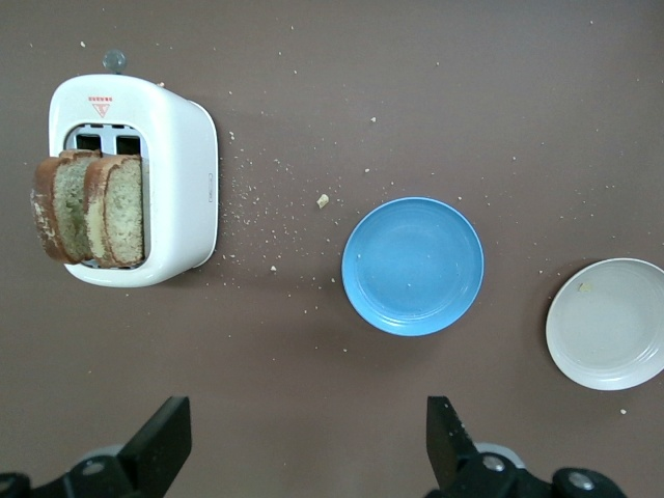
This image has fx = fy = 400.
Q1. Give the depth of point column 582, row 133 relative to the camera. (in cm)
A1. 55.1 centimeters

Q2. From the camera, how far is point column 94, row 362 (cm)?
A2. 62.2 centimeters

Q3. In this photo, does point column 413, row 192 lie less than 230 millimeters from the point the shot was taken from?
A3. no

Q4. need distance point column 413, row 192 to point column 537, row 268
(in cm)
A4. 21.3 centimeters

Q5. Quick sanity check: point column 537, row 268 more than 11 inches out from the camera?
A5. yes

